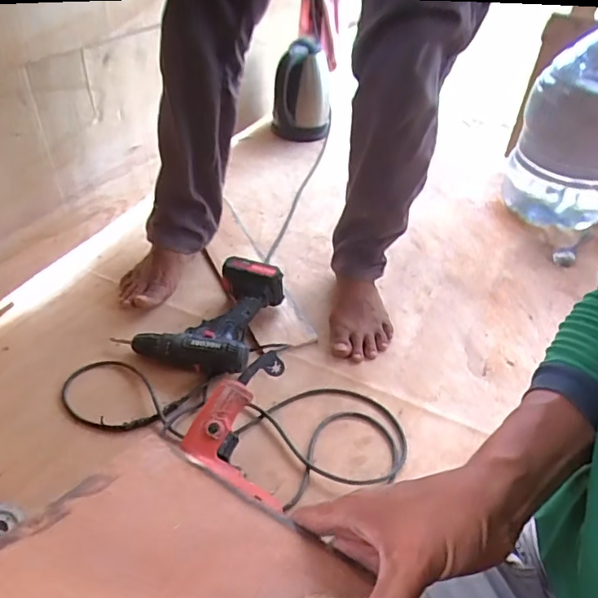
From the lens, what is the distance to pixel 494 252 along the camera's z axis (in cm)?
111.0

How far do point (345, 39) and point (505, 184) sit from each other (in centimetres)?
70.0

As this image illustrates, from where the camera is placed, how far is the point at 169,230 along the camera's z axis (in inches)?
35.79

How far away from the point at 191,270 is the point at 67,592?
32.70 inches

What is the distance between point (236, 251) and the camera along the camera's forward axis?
1017 millimetres

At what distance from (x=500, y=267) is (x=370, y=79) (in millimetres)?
561

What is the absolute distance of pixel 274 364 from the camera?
0.730 m

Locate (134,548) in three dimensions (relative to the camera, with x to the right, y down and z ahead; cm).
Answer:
(-8.7, 13.2, 28.0)

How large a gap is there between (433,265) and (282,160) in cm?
46.4

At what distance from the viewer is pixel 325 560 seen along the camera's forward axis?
13.66 inches

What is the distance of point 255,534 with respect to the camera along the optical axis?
1.110 ft

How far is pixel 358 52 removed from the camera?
618mm

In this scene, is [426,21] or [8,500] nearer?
[426,21]

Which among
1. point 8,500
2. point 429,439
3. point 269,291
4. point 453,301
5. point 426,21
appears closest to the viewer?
point 426,21

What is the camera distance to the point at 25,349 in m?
0.832

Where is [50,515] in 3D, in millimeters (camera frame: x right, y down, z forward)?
(-127, 111, 271)

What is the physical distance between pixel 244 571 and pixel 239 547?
0.019 m

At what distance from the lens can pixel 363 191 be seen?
0.793 metres

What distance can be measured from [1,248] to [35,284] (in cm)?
11.6

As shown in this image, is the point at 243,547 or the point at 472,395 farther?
the point at 472,395

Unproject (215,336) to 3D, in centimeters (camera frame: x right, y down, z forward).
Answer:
(-12.8, 5.7, 81.4)

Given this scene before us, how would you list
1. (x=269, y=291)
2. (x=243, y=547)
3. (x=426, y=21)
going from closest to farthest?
(x=243, y=547) < (x=426, y=21) < (x=269, y=291)

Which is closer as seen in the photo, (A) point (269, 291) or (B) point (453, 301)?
(A) point (269, 291)
